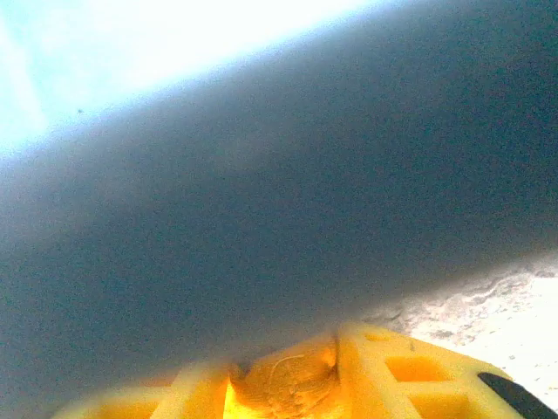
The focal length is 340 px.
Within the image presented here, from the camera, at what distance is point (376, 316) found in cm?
9.3

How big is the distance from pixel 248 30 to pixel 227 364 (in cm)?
8.7

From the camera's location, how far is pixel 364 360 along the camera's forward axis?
70 mm

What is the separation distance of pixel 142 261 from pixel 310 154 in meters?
0.055

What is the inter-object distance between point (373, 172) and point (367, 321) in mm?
41

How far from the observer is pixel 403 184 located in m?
0.090

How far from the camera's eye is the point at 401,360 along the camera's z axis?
0.071 meters

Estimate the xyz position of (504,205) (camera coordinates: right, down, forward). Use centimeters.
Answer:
(5.8, -0.1, 8.7)

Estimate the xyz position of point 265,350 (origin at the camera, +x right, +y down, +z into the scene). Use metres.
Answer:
(-0.004, 0.037, 0.089)

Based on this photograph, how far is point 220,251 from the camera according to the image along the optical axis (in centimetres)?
9.3

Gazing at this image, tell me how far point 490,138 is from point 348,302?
56mm

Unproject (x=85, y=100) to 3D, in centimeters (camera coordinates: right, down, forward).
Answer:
(-5.2, -2.9, 8.9)

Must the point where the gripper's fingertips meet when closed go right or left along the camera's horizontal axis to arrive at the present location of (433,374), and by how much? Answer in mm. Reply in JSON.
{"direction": "right", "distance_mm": 30}

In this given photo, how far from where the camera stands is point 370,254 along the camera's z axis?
9.3cm

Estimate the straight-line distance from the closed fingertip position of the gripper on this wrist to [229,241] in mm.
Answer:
31

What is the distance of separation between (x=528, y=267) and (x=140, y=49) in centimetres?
11.6

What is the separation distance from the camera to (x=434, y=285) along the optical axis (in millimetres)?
91

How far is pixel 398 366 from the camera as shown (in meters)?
0.072

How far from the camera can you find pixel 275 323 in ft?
0.303

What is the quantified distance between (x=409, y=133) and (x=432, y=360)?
0.054 metres

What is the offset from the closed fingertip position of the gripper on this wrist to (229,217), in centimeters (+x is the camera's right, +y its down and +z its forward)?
(-1.5, -3.3, 0.0)
